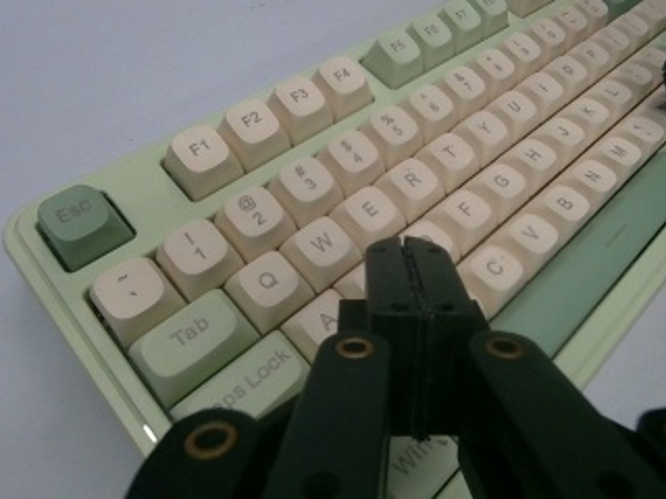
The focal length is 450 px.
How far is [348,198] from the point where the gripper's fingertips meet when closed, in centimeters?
4.0

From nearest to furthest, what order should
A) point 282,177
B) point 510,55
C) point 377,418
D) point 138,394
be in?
1. point 377,418
2. point 138,394
3. point 282,177
4. point 510,55

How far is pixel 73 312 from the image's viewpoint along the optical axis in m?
0.121

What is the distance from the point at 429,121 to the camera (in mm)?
162

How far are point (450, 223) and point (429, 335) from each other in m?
0.073

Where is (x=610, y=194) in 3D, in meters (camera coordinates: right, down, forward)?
(0.100, -0.020, 0.157)

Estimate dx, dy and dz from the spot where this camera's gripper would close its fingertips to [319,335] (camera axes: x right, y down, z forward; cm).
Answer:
(-1.9, 1.6, 0.7)

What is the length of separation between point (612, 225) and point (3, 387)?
0.655ft

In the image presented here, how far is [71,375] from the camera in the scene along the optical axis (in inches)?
5.54

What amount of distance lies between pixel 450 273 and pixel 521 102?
0.119 m

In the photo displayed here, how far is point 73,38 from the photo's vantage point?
0.731ft

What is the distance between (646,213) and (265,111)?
136 mm

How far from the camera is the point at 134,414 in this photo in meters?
0.112

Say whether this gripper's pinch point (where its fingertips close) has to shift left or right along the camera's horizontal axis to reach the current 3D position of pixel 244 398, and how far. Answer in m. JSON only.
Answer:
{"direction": "left", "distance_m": 0.037}

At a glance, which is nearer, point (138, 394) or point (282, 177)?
point (138, 394)

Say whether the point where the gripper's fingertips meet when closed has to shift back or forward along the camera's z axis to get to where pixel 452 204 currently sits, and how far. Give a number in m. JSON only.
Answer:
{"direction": "forward", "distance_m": 0.034}

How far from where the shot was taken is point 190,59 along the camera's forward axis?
21.7 centimetres

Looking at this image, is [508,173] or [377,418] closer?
[377,418]

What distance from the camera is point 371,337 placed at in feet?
0.242

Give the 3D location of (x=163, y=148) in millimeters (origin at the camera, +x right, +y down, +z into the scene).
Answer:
(-56, -33, 151)

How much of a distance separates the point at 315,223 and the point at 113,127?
0.373ft

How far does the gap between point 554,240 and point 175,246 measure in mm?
115

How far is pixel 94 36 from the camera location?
224mm

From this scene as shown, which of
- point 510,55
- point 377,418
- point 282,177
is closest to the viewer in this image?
point 377,418

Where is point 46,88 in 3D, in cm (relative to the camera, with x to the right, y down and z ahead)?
(-12.7, -7.2, 20.4)

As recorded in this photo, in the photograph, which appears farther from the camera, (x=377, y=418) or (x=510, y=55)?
(x=510, y=55)

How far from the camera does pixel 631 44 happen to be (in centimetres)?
20.6
